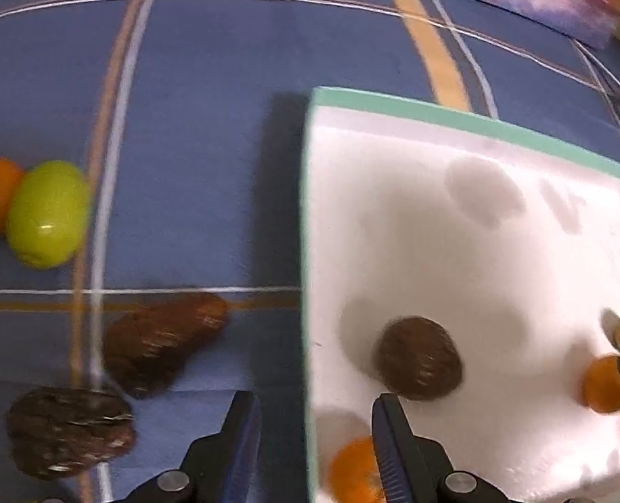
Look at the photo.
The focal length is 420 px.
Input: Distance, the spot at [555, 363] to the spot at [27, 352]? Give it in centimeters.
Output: ~27.1 cm
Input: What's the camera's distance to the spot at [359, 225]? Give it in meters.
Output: It's about 0.204 m away.
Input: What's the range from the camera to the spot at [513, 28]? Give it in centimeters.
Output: It's roughly 33.0 cm from the lens.
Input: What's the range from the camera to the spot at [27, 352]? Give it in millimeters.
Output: It's 150 mm away.
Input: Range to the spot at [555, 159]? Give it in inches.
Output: Looks like 9.6 in.
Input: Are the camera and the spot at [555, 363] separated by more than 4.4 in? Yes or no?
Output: Yes.
